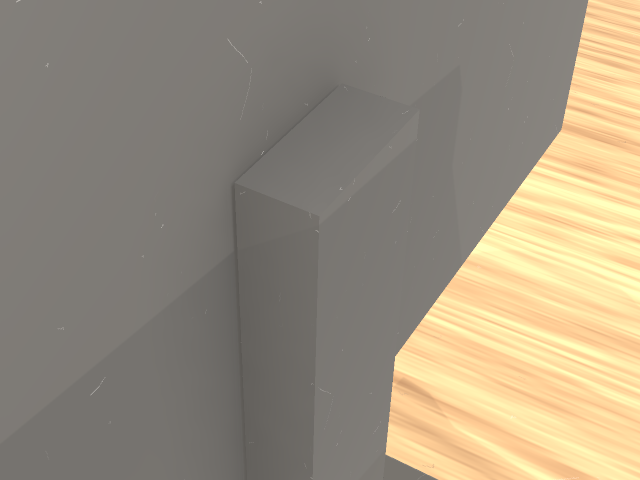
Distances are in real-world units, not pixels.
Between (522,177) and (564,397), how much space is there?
128 mm

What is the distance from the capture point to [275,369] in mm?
302

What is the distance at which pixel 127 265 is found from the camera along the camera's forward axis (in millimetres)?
237

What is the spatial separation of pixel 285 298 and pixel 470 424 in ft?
1.012

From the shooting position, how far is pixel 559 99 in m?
0.558

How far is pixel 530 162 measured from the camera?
21.68 inches

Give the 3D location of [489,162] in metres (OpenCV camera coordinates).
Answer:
(0.078, -0.036, 0.479)

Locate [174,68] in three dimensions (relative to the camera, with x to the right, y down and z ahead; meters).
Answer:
(-0.031, -0.037, 0.225)

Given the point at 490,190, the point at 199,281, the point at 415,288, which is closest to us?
the point at 199,281

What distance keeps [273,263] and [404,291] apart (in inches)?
6.53

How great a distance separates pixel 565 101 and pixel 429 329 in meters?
0.153

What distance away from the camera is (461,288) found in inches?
25.34

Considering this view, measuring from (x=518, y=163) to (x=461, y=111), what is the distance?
123 millimetres

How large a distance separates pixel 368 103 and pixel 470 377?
325 mm

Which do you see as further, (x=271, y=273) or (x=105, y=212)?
(x=271, y=273)

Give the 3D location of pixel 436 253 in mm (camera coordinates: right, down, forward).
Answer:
(51, 6, 455)

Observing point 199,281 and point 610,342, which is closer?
point 199,281

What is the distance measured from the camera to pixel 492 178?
49.4 centimetres

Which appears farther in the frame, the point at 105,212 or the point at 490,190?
the point at 490,190

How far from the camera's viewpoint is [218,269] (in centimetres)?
27.7

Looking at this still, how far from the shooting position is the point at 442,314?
2.055ft

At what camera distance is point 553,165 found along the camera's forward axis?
741mm

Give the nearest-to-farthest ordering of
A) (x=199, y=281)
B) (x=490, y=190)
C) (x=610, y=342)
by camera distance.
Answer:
(x=199, y=281) < (x=490, y=190) < (x=610, y=342)
